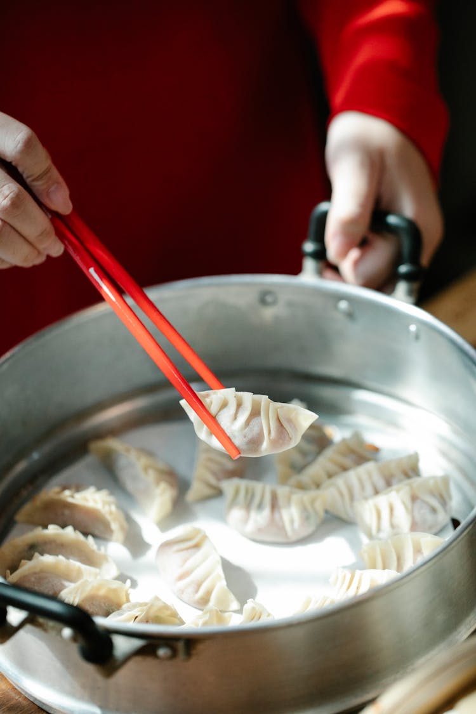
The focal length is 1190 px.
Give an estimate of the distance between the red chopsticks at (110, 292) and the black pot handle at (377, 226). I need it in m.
0.227 m
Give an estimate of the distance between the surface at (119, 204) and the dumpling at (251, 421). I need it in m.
0.319 m
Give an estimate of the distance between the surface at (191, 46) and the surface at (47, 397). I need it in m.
0.302 m
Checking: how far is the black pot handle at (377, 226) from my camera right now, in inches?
33.5 in
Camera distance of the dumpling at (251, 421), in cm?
69.9 cm
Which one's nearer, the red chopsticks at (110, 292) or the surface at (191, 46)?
the red chopsticks at (110, 292)
